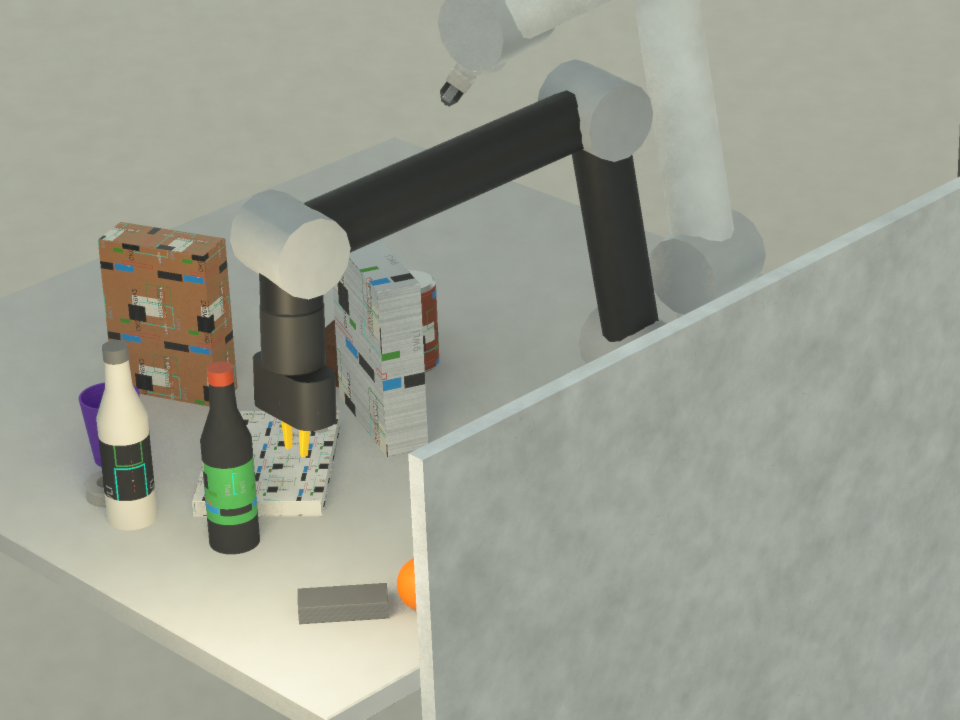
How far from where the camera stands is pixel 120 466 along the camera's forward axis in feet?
11.314

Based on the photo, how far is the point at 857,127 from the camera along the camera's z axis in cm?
687.4

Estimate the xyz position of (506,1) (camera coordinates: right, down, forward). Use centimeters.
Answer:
(3.3, -44.5, 364.2)

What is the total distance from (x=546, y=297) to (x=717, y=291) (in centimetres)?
41.7

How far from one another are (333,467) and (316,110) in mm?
3561

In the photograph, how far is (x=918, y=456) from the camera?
3452 mm

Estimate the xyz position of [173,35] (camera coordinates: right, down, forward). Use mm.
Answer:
(-791, -837, 7571)

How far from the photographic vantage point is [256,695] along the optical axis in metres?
3.206

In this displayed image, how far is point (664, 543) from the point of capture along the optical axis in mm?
3143

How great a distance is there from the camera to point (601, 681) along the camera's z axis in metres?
3.139

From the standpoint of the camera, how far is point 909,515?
11.411ft

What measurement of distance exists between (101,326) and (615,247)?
845 mm

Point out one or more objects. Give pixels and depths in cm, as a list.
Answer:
- bottle [228,468]: 337.7 cm
- block [343,603]: 328.4 cm

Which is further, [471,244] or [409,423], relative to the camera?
[471,244]

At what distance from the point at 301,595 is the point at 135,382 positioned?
1.954 feet

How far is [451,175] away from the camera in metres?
3.291

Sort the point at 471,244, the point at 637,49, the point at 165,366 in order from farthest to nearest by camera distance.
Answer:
the point at 637,49 > the point at 471,244 > the point at 165,366

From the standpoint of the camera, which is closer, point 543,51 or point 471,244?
point 471,244
